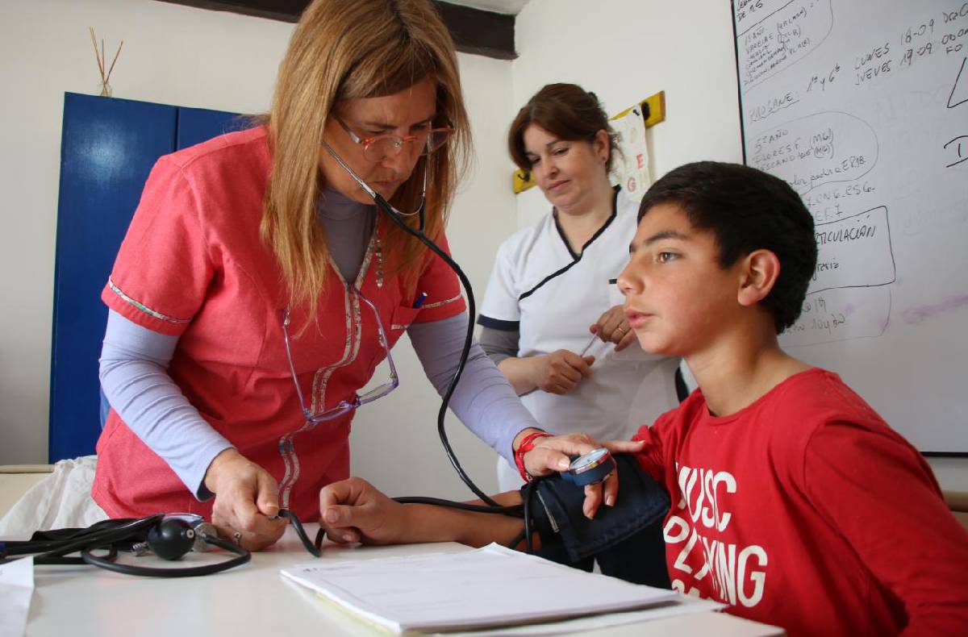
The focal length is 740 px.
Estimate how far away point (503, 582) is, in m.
0.514
